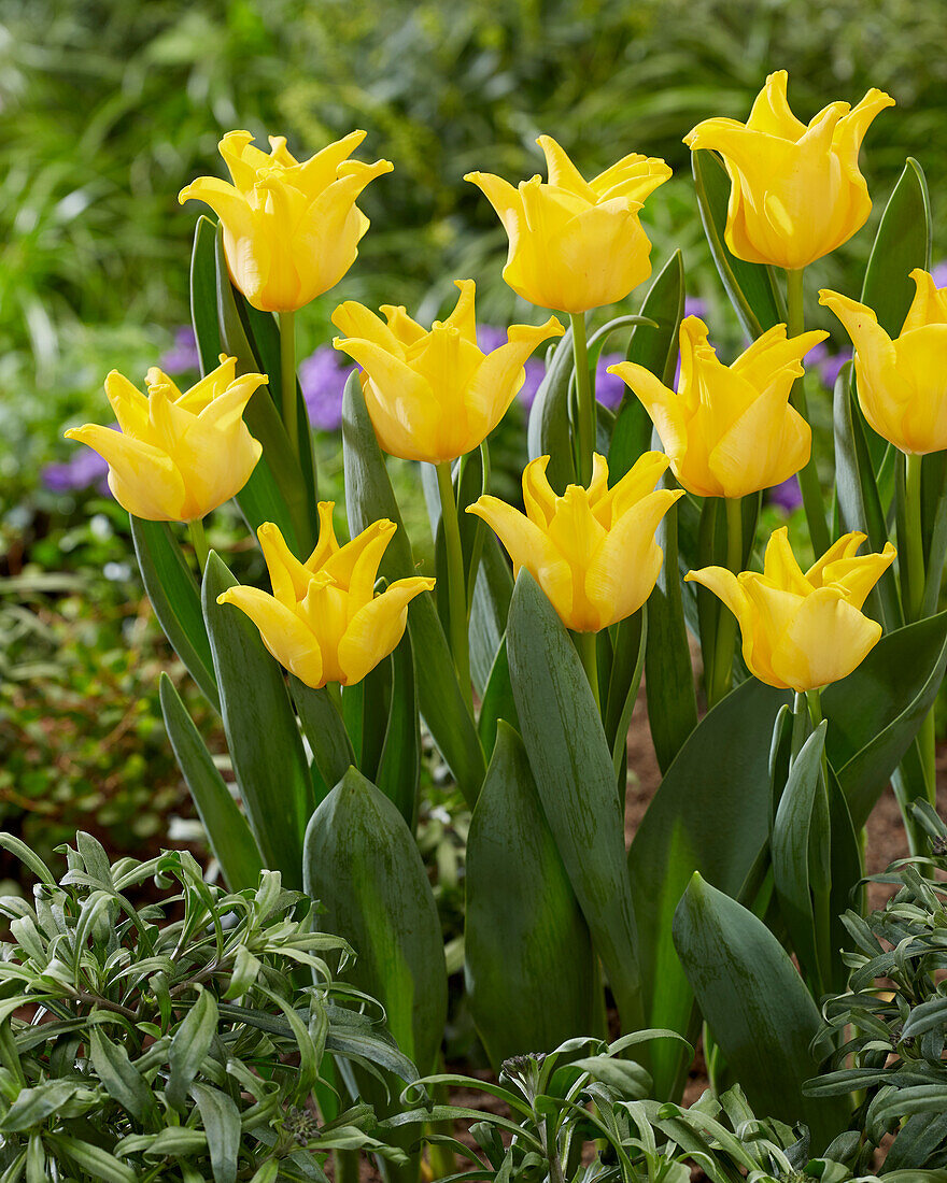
Please tell me the depth of the tulip leaf sheath near [575, 783] as seen from the camera. Report lengths in inches. 25.2 inches
Please tell me the depth of the yellow crown tulip near [435, 376] as seen from the camera. Report lengths in inches. 24.4 inches
Please tell me the depth of the green plant stalk near [803, 410] as seen from the camera. Report lengths in inches. 27.8 inches
